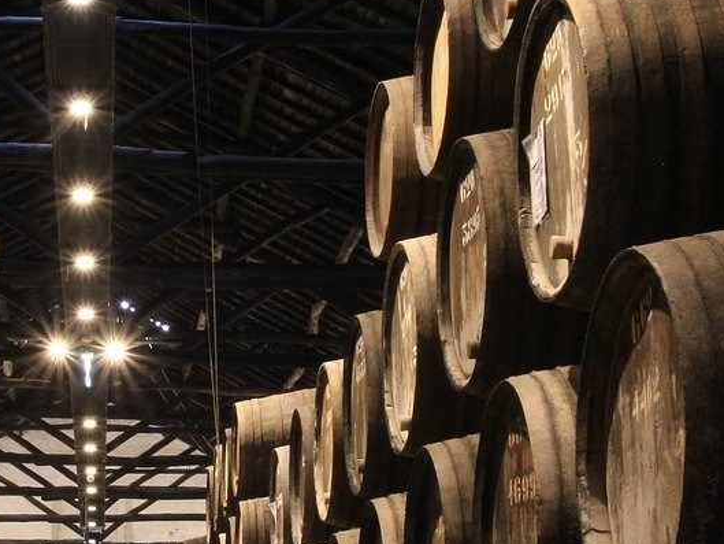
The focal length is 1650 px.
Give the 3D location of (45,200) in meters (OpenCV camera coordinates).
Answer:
(-4.01, -0.91, 20.67)

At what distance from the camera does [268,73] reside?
16.0 meters

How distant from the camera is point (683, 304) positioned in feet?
9.81

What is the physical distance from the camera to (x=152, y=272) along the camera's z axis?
1791cm

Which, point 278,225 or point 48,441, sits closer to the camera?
point 278,225

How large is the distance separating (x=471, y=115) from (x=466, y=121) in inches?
1.1

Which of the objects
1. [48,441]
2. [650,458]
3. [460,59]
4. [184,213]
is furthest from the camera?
[48,441]

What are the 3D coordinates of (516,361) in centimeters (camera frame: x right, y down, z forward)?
(41, 24, 450)

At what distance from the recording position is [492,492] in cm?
440

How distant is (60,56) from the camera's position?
11.1 meters

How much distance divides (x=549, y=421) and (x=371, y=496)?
7.87 ft

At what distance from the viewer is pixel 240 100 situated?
1694 centimetres

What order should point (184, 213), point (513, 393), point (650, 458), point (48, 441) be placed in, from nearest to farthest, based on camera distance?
1. point (650, 458)
2. point (513, 393)
3. point (184, 213)
4. point (48, 441)

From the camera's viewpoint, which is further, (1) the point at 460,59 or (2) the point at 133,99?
(2) the point at 133,99

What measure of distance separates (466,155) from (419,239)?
2.53ft

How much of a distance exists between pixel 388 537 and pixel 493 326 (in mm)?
1471

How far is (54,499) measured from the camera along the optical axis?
32.3m

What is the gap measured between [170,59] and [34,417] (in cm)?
1299

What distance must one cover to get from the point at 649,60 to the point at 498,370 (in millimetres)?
1281

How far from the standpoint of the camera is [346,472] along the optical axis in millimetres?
6759

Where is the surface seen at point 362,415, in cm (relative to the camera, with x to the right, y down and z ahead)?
(0, 54, 624)

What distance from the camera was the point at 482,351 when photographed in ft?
14.8

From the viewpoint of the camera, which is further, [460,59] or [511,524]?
[460,59]
